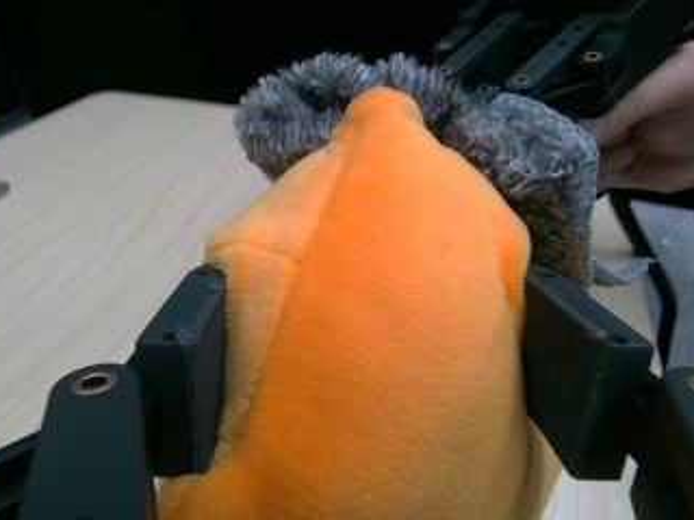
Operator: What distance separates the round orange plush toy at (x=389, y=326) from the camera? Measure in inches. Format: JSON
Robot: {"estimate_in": 2.9}
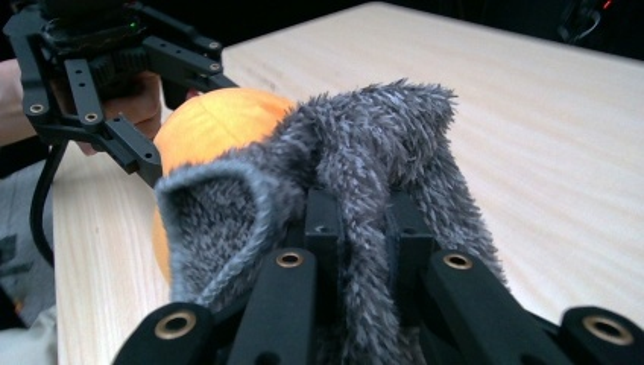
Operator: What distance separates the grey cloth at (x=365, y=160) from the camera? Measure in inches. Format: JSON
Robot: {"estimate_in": 3.4}
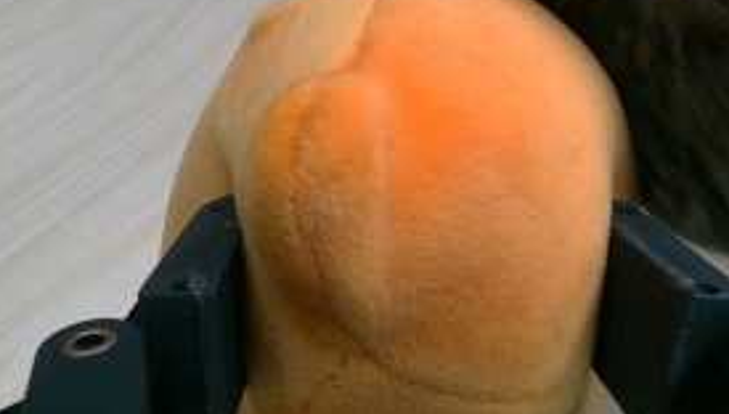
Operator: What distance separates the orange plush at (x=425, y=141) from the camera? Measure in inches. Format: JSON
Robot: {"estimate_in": 3.0}
